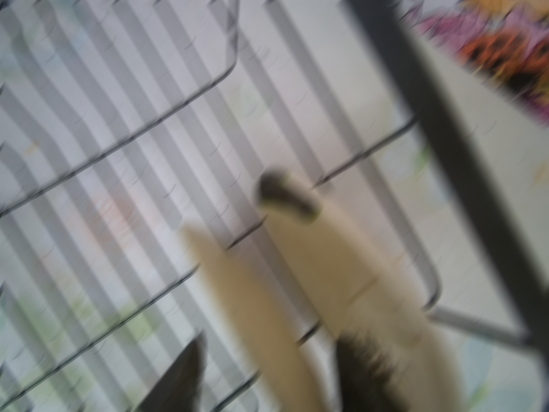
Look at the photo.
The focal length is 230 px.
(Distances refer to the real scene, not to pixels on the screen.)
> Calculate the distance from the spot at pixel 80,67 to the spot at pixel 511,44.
around 418 millimetres
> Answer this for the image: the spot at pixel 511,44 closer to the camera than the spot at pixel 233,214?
no
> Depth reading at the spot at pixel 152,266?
around 200 millimetres
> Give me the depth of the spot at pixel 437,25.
around 271 millimetres
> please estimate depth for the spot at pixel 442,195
around 252 millimetres
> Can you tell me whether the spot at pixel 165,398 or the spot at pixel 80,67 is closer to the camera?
the spot at pixel 165,398
